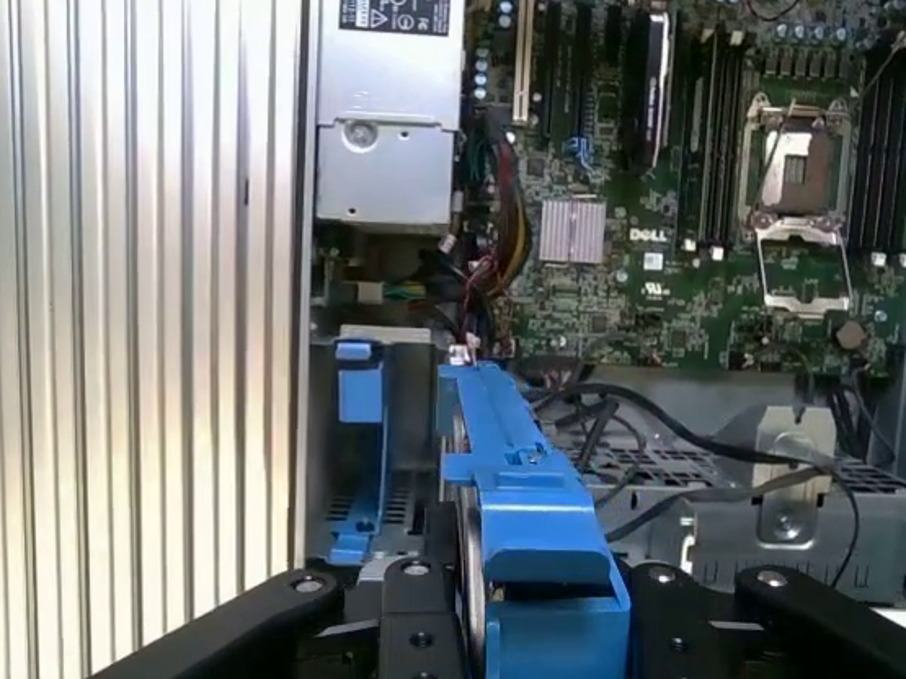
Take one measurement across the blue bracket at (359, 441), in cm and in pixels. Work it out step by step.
True size ~ 11.3 cm
Edges: (356, 564), (363, 341)
Size in pixels = sqrt((363 - 356)**2 + (564 - 341)**2) = 223 px
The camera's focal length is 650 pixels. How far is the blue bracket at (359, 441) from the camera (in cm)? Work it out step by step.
Distance from the camera = focal length * true size / size in pixels = 650 * 11.3 / 223 = 32.9 cm
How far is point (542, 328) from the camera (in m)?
0.47
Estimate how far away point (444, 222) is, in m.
0.31
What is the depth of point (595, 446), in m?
0.47
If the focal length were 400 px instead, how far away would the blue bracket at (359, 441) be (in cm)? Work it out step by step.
Distance from the camera = focal length * true size / size in pixels = 400 * 11.3 / 223 = 20.3 cm
